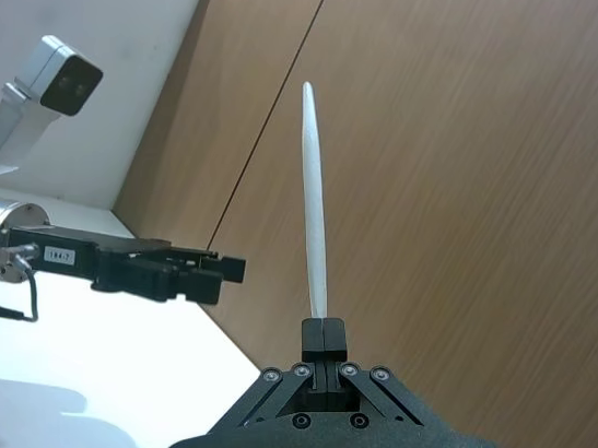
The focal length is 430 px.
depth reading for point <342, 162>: 24.8 inches
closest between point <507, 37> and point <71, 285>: point <507, 37>
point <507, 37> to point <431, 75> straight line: 3.8 inches
